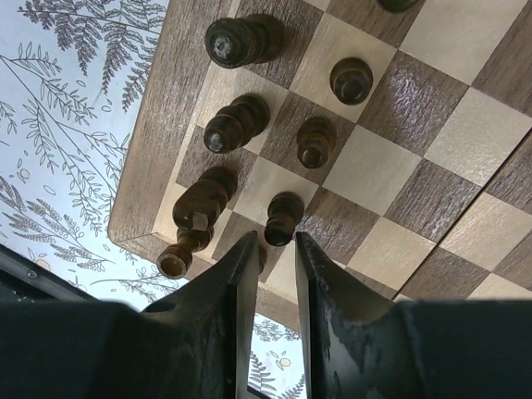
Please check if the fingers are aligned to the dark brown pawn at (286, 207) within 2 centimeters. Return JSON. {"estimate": true}
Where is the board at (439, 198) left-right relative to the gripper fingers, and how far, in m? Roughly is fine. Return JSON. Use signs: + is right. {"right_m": 0.07}
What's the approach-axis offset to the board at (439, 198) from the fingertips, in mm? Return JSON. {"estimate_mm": 15}
